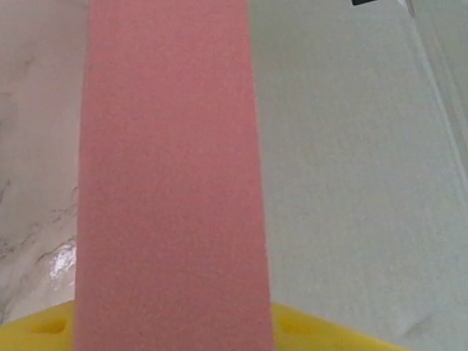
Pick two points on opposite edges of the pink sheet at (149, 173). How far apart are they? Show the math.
Real size: about 2.4 cm
Edges: (80, 173), (259, 173)
Apparent size = 259 - 80 = 179 px
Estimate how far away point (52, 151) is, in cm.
21.7
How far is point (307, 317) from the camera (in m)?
0.083
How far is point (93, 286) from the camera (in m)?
0.063
